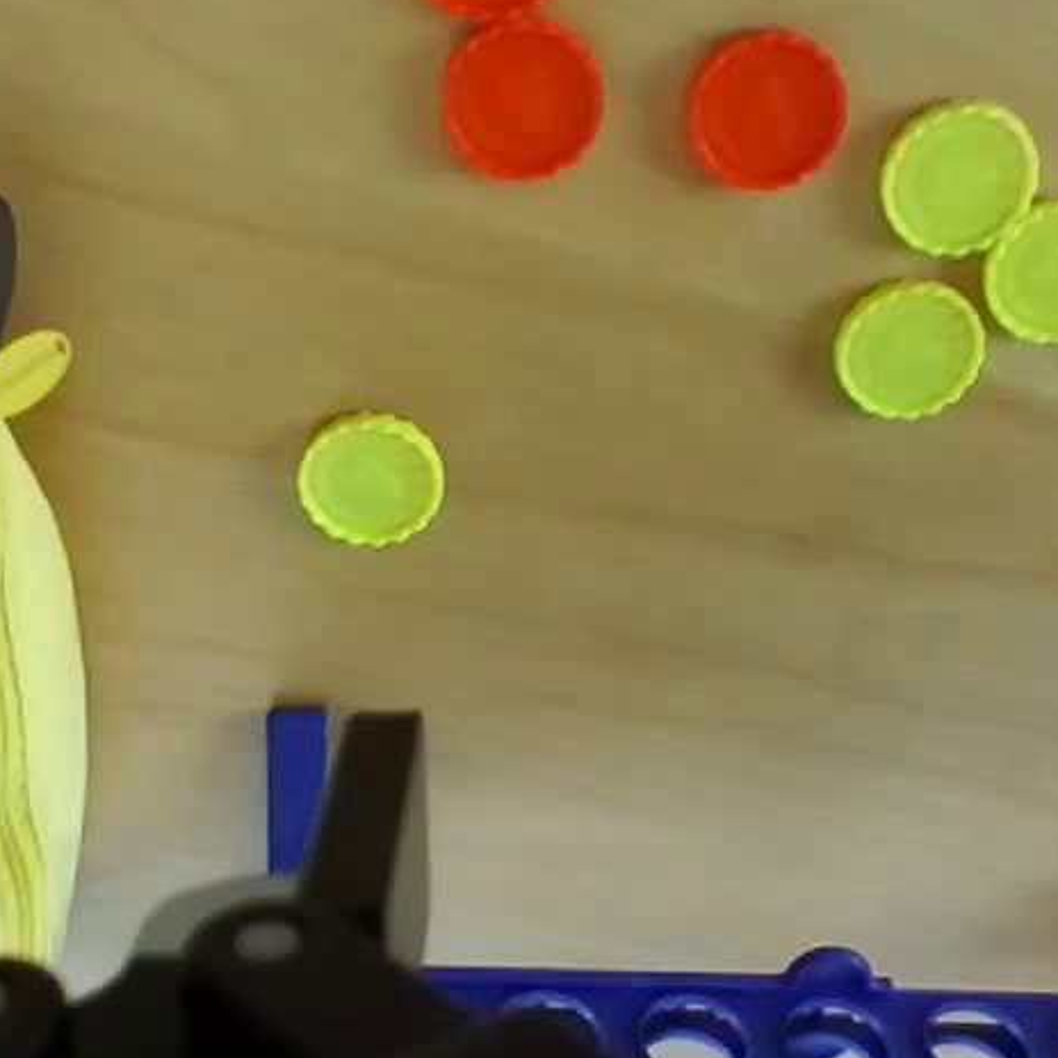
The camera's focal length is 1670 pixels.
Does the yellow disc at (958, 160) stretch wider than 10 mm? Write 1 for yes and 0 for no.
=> 1
